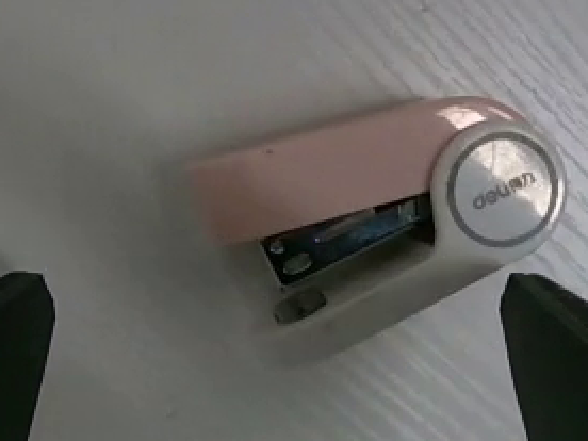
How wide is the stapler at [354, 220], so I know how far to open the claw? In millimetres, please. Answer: 37
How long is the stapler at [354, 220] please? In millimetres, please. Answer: 68
